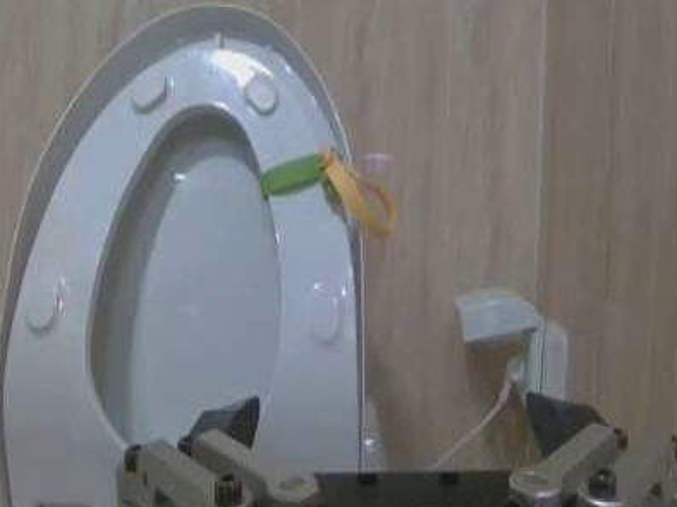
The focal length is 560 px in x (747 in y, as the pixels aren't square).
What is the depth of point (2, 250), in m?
0.88
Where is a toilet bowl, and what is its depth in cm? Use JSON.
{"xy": [172, 293], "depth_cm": 64.7}
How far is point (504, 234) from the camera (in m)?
0.90
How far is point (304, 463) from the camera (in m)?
0.53
